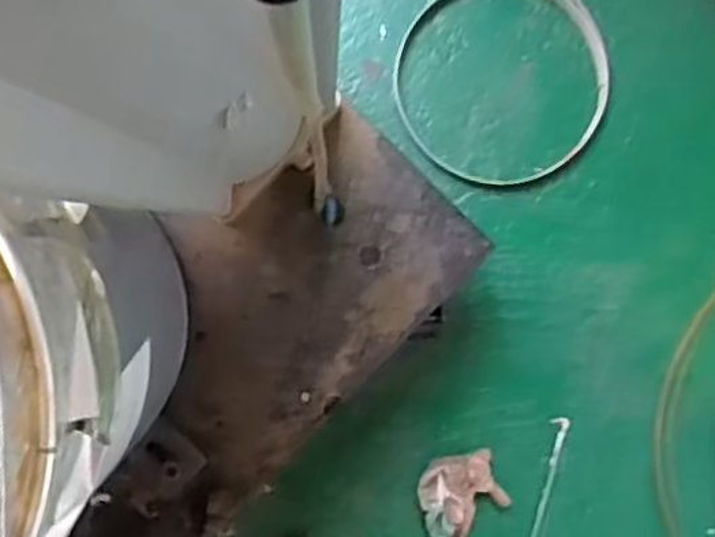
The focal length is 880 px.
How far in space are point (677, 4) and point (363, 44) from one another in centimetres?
31.6

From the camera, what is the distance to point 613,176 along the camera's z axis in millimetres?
883

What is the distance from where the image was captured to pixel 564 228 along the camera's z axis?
0.887 metres

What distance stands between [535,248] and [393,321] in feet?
0.779

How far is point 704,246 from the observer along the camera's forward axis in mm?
884

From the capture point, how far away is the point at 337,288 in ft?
2.336

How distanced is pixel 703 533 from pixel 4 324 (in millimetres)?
783

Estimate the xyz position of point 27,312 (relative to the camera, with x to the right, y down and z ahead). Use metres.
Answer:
(-0.127, 0.017, 0.335)

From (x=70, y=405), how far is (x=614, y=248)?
25.44 inches

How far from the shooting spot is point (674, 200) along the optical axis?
2.910 feet

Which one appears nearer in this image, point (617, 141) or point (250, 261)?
point (250, 261)

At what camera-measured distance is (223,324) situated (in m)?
0.711

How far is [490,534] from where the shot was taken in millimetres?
886

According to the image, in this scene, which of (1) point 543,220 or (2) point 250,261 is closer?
(2) point 250,261

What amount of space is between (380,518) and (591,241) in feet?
1.145

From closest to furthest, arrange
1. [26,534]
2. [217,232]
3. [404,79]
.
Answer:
[26,534] → [217,232] → [404,79]

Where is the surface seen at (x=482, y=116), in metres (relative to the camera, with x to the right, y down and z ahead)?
(0.125, -0.152, 0.885)

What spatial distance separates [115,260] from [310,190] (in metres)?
0.163

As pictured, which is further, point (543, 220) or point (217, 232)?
point (543, 220)

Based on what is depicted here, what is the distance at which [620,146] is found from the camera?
88.6 centimetres

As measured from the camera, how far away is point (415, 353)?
88.6 centimetres

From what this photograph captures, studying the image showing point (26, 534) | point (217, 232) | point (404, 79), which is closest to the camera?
point (26, 534)

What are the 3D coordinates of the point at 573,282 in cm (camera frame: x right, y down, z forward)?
(21.6, 1.4, 88.6)
